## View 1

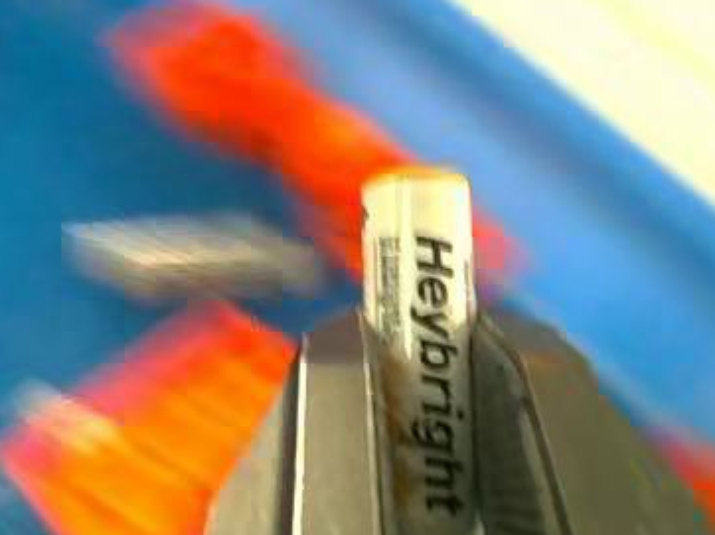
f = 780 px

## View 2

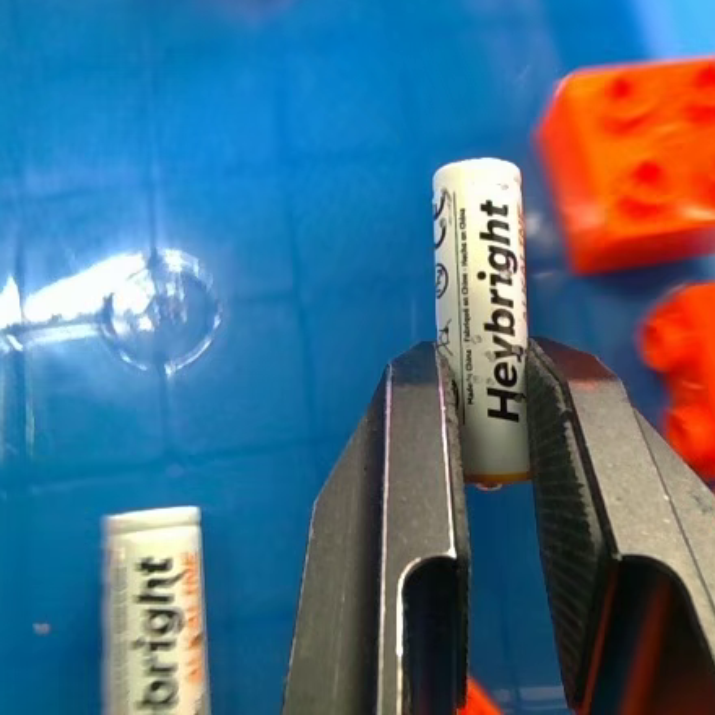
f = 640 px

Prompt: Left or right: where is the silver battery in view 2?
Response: right

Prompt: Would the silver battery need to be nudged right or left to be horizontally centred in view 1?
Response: right

